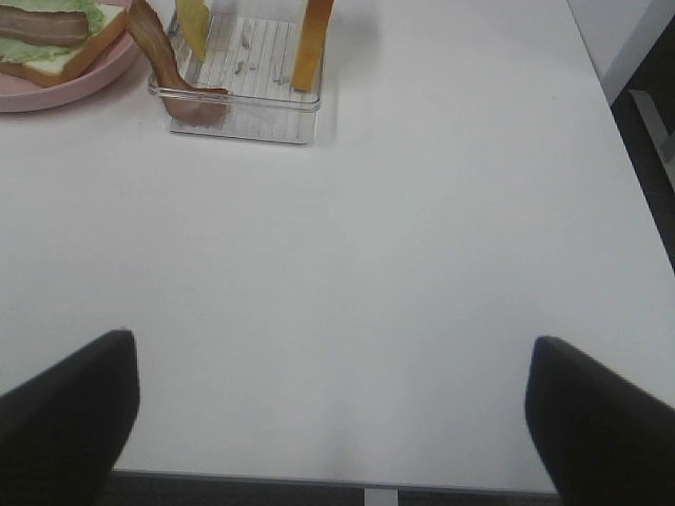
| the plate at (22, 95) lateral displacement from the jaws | 23.5 cm left. |
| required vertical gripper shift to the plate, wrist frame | 2.6 cm up. |
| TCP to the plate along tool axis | 32.3 cm. |
